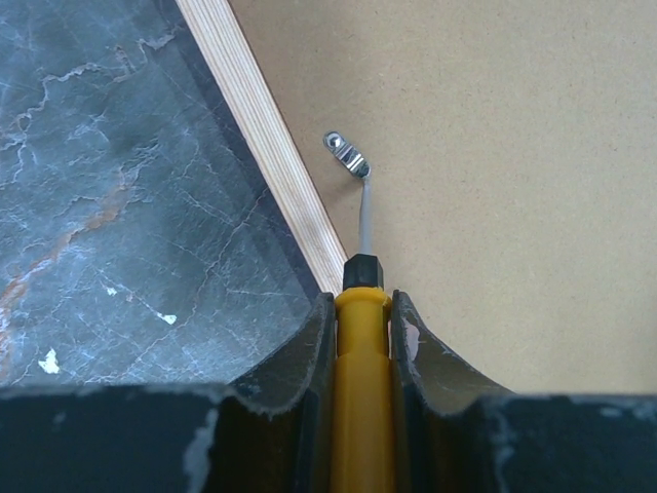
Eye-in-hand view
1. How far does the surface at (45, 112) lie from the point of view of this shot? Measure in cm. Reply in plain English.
The surface at (45, 112) is at a depth of 16.5 cm.
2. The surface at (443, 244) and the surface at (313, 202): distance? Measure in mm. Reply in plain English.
The vector from the surface at (443, 244) to the surface at (313, 202) has a length of 67 mm.
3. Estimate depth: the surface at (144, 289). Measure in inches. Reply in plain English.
The surface at (144, 289) has a depth from the camera of 7.4 in.
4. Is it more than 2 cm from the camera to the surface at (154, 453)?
Yes
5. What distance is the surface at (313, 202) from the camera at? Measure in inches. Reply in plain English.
The estimated depth of the surface at (313, 202) from the camera is 6.7 in.
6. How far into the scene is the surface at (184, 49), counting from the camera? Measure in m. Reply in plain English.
From the viewpoint of this photo, the surface at (184, 49) is 0.167 m away.
